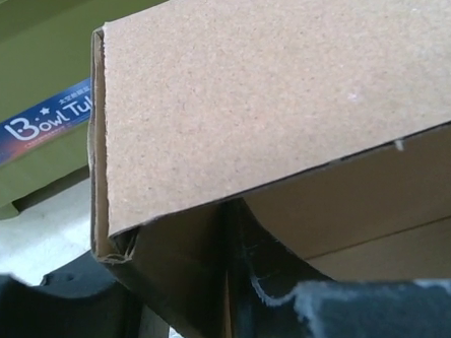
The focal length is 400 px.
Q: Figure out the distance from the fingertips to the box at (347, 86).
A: About 0.089 meters.
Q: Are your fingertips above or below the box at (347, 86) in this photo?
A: Below.
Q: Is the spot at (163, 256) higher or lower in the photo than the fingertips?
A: Lower.
